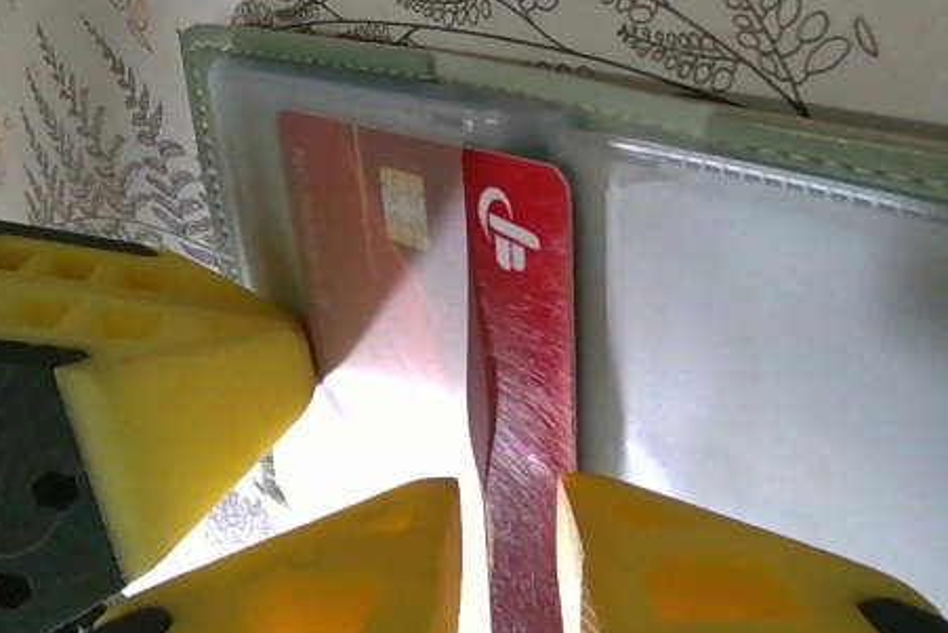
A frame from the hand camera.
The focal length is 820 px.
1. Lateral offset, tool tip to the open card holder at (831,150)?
right 1.2 inches
